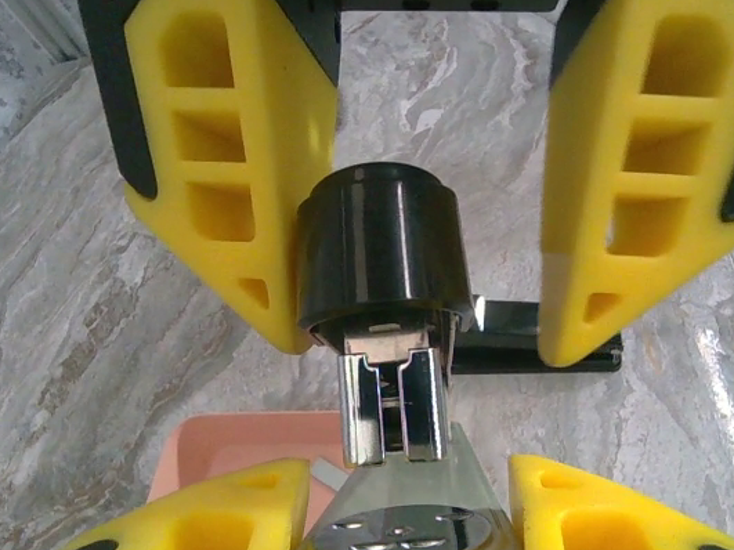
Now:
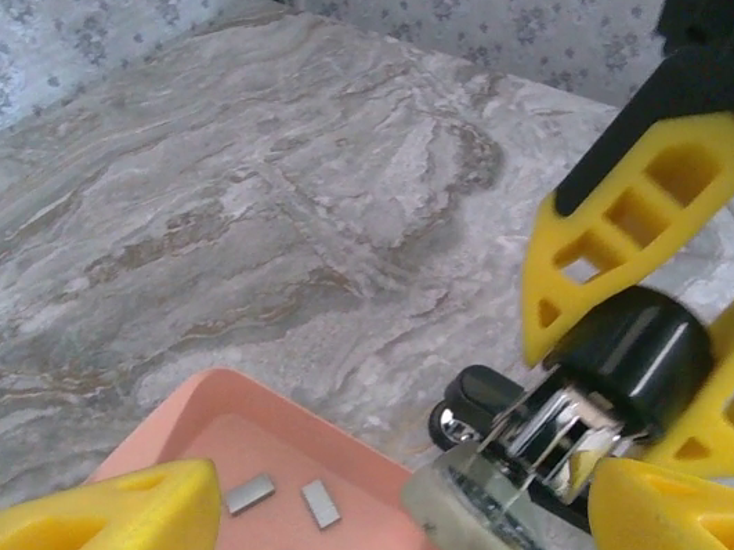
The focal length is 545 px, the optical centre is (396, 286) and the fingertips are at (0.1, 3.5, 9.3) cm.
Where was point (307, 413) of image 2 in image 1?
[280, 414]
